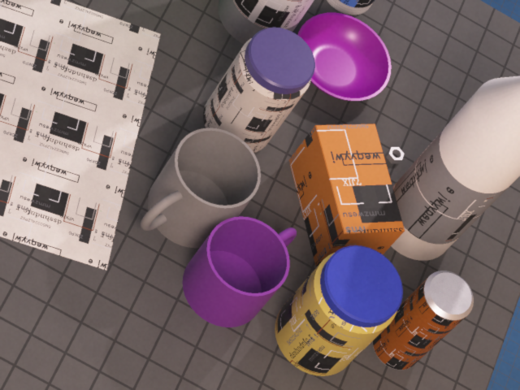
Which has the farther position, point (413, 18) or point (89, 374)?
point (413, 18)

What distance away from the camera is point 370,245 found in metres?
1.917

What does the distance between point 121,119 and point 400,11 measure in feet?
1.277

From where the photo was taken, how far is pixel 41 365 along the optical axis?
177.3cm

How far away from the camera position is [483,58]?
215.1 centimetres

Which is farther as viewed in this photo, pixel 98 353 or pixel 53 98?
pixel 53 98

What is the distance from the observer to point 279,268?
185.3 cm

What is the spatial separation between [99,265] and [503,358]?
3.427 feet

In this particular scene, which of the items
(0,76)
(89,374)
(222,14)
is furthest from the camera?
(222,14)

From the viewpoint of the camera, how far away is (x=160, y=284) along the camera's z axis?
1.860m

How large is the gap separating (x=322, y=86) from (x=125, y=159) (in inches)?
10.08

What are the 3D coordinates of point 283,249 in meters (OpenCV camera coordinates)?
(0.024, 0.054, 1.842)

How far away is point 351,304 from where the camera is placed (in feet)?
5.807

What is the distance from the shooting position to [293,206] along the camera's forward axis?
1961 mm

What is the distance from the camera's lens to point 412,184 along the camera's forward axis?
1918 mm

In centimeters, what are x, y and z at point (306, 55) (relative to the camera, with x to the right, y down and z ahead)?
(4.7, -14.0, 188.2)

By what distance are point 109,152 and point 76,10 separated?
0.564ft
